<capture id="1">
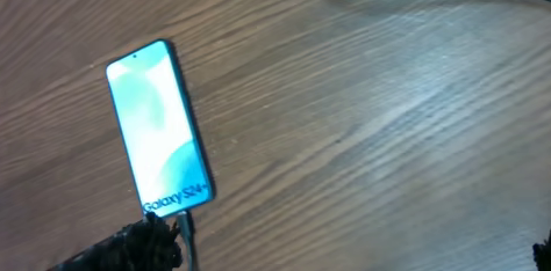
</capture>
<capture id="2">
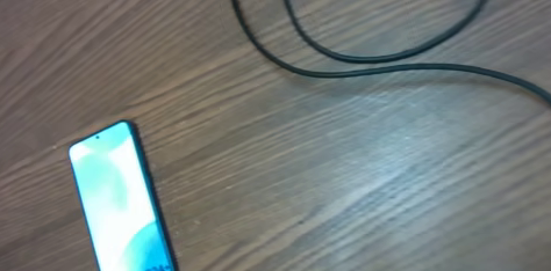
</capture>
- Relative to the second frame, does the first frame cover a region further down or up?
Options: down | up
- down
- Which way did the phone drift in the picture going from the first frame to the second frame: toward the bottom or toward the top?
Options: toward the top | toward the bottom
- toward the bottom
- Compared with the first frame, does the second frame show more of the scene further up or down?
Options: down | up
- up
